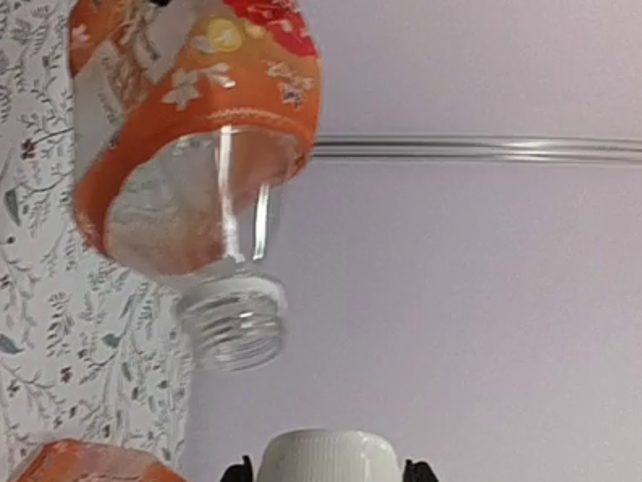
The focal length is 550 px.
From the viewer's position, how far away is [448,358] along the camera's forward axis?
769 mm

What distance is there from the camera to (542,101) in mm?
763

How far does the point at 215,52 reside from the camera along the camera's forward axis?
0.144 metres

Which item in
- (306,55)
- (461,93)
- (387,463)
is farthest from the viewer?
(461,93)

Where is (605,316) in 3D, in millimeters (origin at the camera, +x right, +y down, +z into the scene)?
(431, 119, 758)

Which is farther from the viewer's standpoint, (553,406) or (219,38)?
(553,406)

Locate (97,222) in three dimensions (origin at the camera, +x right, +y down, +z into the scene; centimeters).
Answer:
(-7.5, -0.6, 17.4)

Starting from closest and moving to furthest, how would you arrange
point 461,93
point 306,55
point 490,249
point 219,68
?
point 219,68, point 306,55, point 461,93, point 490,249

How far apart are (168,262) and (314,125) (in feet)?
0.197

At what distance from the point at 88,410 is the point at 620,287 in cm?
75.2

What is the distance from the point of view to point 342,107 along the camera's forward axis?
2.687 ft

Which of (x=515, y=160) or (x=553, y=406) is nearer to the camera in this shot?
(x=553, y=406)

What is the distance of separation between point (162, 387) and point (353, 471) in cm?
65.4

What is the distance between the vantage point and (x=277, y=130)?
0.497 ft

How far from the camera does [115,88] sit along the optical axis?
16.9cm

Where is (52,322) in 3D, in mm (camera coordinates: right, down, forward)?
(-236, 75, 445)

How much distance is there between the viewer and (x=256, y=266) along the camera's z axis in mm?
154

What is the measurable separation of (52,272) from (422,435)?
533 millimetres

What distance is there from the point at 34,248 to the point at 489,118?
2.200 feet

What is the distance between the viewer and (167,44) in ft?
0.510

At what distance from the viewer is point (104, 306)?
1.763 feet

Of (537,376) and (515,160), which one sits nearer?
(537,376)

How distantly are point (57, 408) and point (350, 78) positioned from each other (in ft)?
1.852
